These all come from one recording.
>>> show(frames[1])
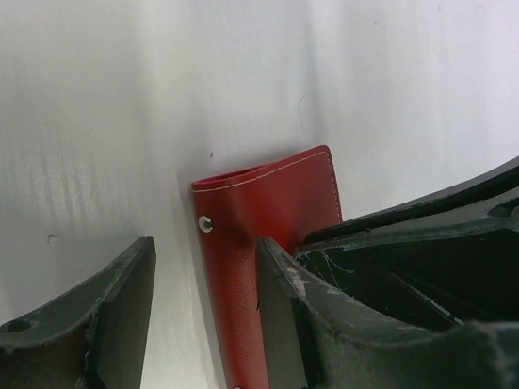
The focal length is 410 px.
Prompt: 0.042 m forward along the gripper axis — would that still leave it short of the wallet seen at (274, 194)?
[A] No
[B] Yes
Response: A

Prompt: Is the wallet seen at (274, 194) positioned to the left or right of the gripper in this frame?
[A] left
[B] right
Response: B

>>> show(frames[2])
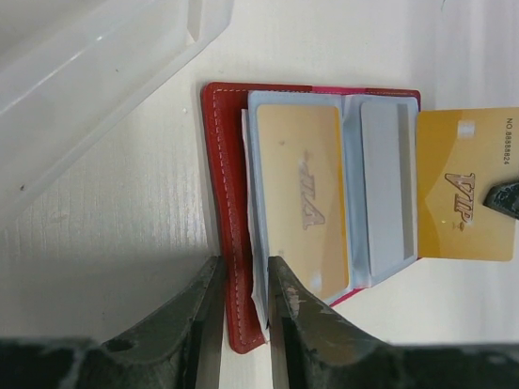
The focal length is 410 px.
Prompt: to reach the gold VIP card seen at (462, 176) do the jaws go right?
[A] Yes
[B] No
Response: A

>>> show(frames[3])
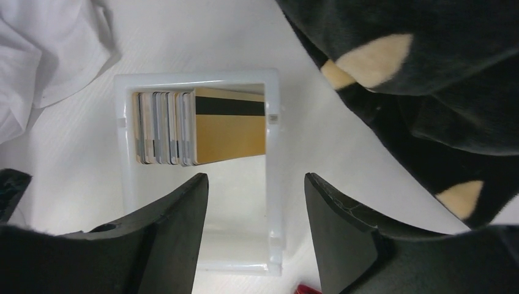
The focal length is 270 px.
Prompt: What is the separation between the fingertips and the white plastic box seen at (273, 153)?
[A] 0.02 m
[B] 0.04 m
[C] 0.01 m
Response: B

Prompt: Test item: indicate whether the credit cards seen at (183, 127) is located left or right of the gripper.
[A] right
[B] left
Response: B

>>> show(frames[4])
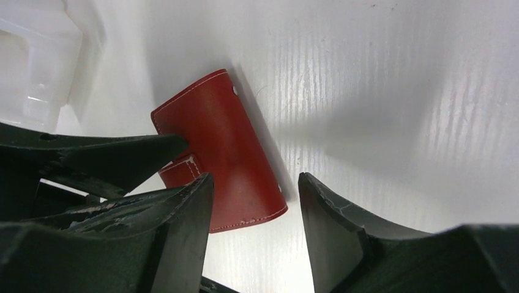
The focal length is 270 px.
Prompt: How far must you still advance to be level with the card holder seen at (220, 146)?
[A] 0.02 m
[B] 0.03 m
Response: B

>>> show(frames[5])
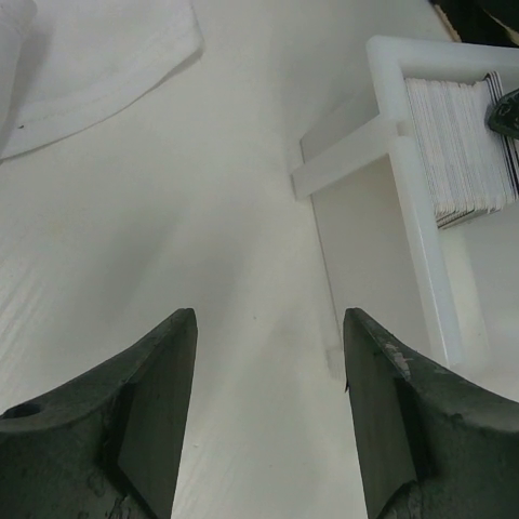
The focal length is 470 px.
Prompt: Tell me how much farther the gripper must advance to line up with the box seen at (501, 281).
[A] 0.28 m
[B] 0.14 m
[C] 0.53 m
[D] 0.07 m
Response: D

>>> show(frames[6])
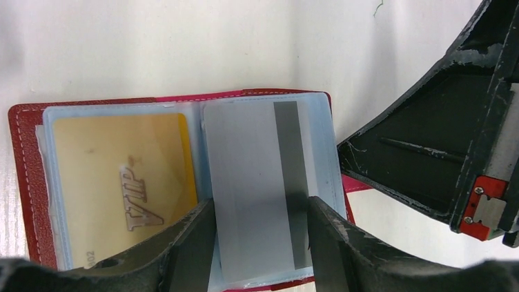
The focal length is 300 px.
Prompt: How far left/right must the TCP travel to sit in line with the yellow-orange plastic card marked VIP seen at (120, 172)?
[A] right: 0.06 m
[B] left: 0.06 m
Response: B

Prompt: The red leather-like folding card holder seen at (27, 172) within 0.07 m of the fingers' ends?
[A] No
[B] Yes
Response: A

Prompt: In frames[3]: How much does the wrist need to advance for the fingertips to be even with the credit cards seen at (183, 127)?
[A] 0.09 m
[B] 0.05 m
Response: B

